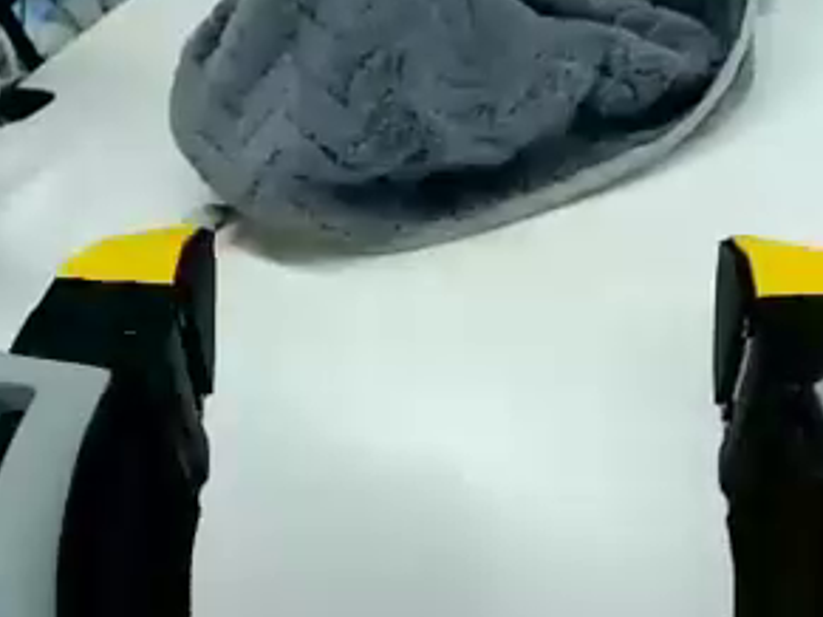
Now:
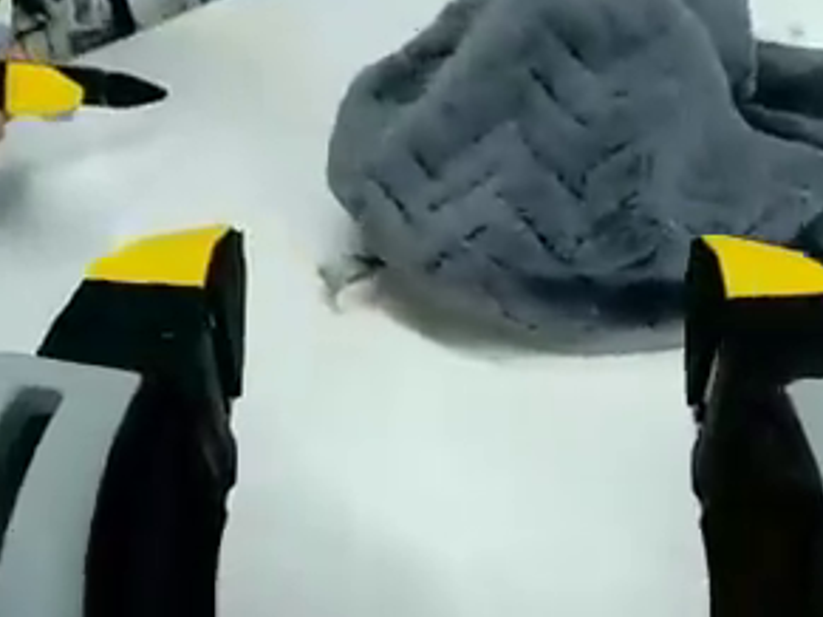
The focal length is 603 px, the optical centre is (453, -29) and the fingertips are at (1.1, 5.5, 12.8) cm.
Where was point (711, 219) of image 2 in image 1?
[474, 104]
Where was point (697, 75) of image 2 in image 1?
out of view
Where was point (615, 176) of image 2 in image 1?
[372, 80]
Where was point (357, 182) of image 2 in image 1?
[190, 139]
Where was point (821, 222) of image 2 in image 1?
[598, 90]
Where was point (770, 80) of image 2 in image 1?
out of view
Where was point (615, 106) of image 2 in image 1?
[367, 18]
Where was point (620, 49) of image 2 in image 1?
out of view
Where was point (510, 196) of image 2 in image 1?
[295, 118]
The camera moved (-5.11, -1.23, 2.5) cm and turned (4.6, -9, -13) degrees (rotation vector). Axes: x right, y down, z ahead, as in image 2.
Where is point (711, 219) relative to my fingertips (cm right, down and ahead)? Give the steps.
Match in image 1: (474, 104)
Lens distortion: too large to triangulate
Depth ≈ 15.3 cm
Right of the camera ≈ 7.5 cm
Down from the camera ≈ 7.2 cm
Offset = (right, down, depth) - fingertips = (7.5, 7.2, 15.3) - (1.1, 5.5, 12.8) = (6.4, 1.7, 2.5) cm
Between the fingers? no
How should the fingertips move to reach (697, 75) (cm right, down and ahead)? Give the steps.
Match in image 1: out of view, so can't triangulate
Depth ≈ 17.8 cm
Right of the camera ≈ 7.7 cm
Down from the camera ≈ 3.3 cm
Offset = (right, down, depth) - fingertips = (7.7, 3.3, 17.8) - (1.1, 5.5, 12.8) = (6.6, -2.2, 5.0) cm
Between the fingers? no
